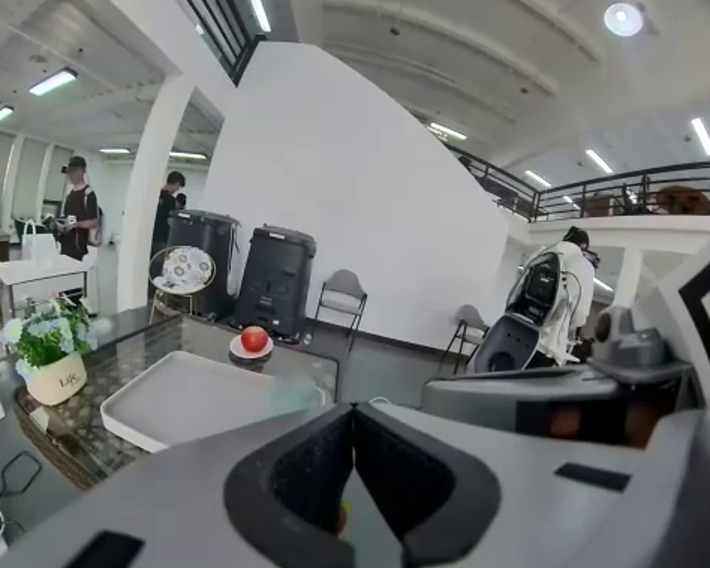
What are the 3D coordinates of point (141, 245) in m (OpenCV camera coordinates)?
(-1.912, -0.377, 1.556)

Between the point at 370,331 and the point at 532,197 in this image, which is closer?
the point at 370,331

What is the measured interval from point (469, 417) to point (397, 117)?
3.149 meters

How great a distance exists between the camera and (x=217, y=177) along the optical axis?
7.619 ft

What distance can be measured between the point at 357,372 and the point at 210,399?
1.673 meters

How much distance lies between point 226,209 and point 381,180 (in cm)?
183.0

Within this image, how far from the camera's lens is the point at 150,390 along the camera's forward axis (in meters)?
0.306

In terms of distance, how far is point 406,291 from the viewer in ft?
8.855

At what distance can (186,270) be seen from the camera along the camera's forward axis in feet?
5.084

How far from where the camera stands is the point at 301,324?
2.040m

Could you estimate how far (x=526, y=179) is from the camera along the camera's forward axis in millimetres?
4764

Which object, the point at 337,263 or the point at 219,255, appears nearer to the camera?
the point at 219,255

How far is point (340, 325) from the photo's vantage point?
8.755 ft

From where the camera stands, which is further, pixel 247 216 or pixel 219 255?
pixel 247 216

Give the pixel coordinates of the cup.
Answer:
(297, 394)

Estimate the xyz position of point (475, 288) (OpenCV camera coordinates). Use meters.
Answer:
(1.588, 0.048, 2.796)

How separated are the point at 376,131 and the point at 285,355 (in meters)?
2.739

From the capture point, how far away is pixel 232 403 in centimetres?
37.0
